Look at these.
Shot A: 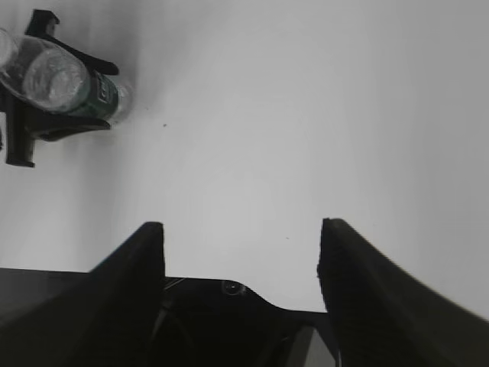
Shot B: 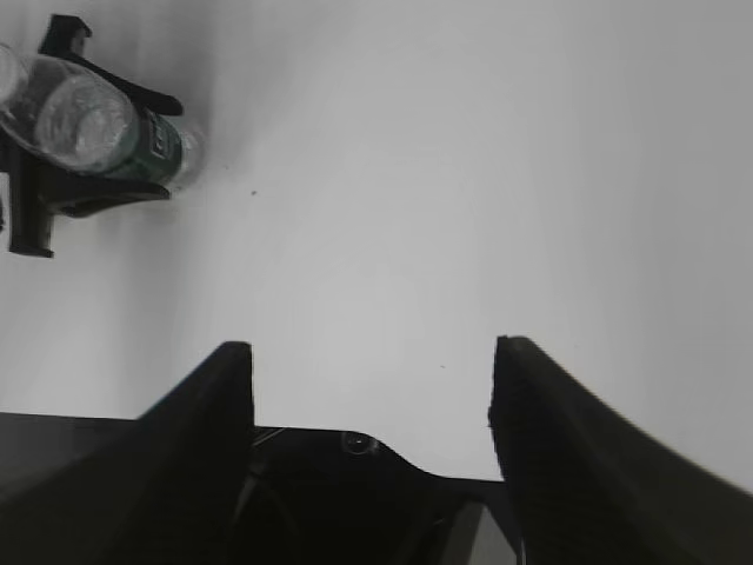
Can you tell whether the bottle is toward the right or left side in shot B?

Left.

